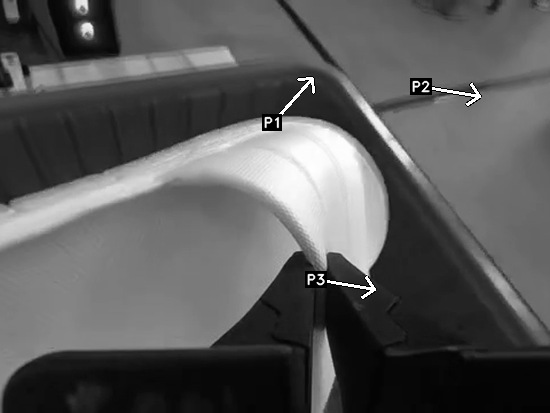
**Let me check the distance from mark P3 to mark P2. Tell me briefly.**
Looks like 271.0 centimeters.

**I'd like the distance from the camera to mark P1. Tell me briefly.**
Depth: 36.3 centimeters.

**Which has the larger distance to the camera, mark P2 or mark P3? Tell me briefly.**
Mark P2 is more distant.

